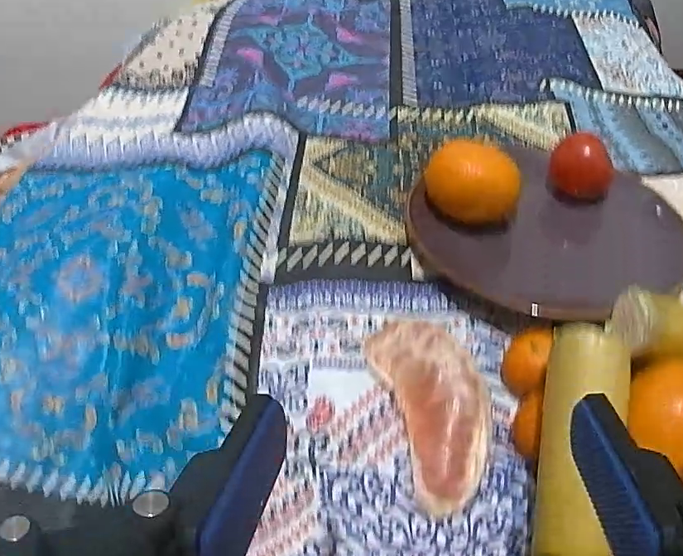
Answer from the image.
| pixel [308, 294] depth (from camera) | 297 millimetres |
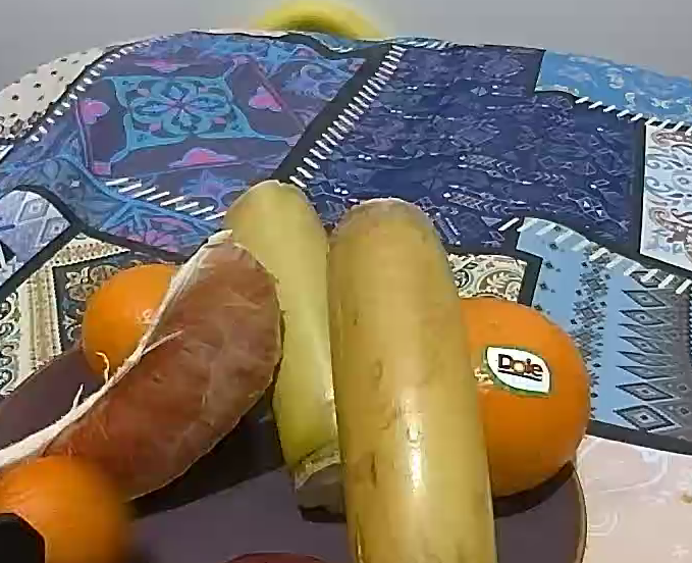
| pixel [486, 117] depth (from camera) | 419 millimetres |
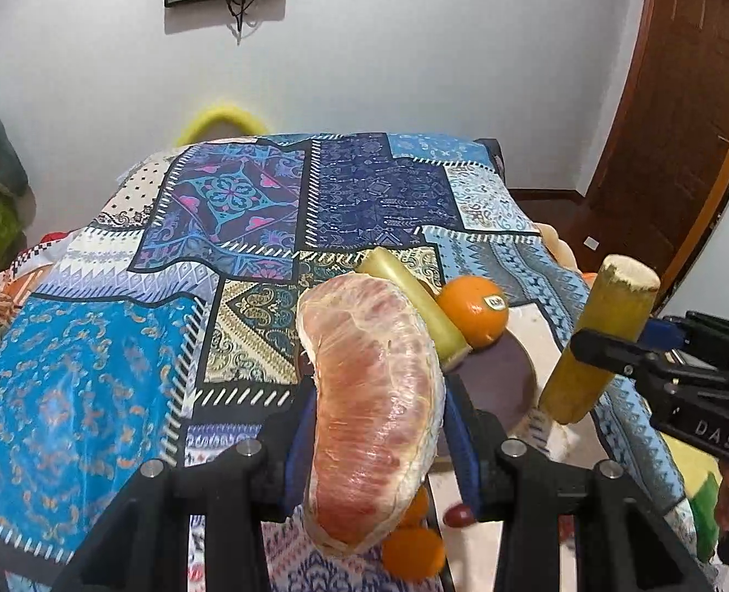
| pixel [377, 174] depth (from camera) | 476 millimetres |
